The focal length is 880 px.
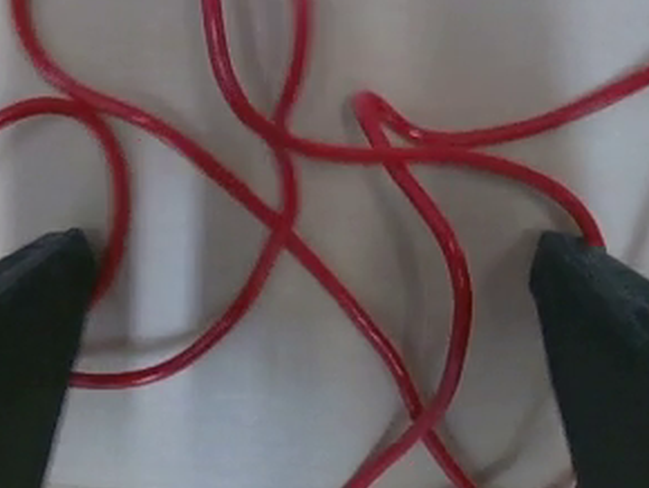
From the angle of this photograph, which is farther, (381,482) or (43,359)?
(381,482)

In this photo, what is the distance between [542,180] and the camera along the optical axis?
0.470 feet

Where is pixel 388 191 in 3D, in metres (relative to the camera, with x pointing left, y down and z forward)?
(-0.011, -0.009, 0.147)

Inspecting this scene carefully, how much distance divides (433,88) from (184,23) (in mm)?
41

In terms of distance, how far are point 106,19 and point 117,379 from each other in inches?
2.50

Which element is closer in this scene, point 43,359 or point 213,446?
point 43,359

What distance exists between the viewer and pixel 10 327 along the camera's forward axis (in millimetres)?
125

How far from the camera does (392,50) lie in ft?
0.454

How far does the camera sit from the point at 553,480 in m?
0.163

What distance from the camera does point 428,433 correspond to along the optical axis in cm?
16.0

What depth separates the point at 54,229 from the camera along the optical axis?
0.499ft

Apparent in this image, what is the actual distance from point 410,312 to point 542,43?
2.00 inches

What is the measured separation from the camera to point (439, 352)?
6.15 inches

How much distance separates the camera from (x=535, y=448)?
161mm

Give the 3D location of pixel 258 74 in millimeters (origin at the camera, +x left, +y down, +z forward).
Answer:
(11, -28, 141)

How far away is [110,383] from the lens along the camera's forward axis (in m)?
0.160

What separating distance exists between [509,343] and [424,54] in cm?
5.3

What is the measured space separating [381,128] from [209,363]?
5.3cm

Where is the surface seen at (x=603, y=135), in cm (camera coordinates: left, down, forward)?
(-4.6, -1.8, 14.1)

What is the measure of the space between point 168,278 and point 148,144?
0.024 m
